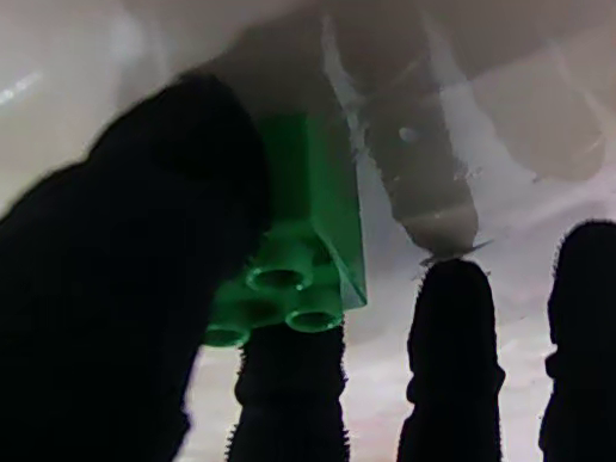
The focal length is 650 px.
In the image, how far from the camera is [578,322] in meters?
0.114

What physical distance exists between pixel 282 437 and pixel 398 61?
0.226 ft

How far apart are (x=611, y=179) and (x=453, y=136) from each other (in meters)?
0.039

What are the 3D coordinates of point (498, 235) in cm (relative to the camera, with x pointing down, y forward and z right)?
(0.1, 14.3, 4.3)

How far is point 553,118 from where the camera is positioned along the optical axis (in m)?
0.109

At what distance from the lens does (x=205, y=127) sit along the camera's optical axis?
3.56 inches

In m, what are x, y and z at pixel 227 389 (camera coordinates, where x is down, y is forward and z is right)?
(0.053, 0.221, -0.026)

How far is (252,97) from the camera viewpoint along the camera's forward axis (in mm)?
102

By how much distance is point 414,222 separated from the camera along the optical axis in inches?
5.32

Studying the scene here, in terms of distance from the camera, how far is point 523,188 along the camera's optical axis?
12.6 centimetres

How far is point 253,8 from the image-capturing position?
0.088 metres

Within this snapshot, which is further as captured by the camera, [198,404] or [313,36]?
[198,404]

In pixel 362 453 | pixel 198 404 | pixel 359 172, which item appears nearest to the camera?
pixel 359 172

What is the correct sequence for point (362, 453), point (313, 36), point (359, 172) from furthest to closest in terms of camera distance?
point (362, 453), point (359, 172), point (313, 36)

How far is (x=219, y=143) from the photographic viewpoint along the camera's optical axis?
0.092m

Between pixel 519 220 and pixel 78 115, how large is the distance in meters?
0.087

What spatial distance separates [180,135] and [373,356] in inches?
5.22

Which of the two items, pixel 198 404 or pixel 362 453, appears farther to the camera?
pixel 362 453

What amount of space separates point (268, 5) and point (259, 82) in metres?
0.014

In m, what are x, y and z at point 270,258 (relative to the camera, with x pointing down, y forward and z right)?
(0.004, 0.106, -0.005)

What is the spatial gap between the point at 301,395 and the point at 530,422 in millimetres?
225

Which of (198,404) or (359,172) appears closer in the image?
(359,172)

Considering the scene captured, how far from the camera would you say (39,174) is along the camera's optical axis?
0.378 feet
